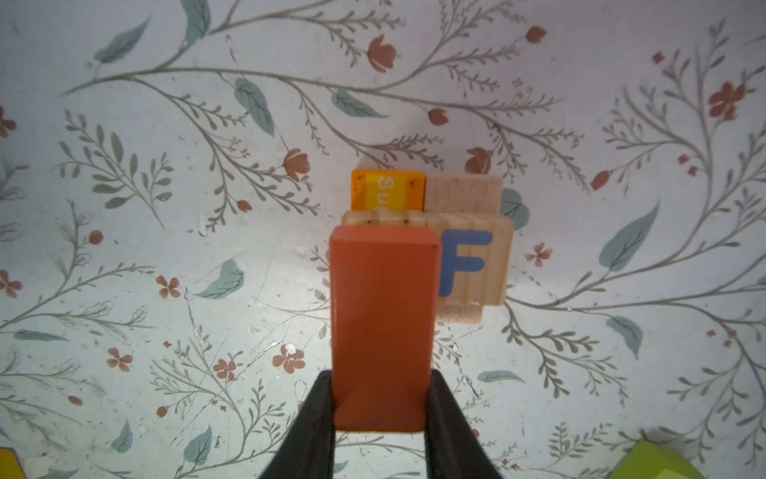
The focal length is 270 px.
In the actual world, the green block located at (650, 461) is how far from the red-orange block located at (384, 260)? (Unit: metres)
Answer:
Roughly 0.191 metres
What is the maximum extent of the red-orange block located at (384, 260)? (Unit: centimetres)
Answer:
Roughly 6.0 centimetres
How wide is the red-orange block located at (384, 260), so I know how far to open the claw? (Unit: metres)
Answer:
Roughly 0.028 metres
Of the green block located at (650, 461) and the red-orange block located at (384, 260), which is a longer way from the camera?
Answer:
The green block
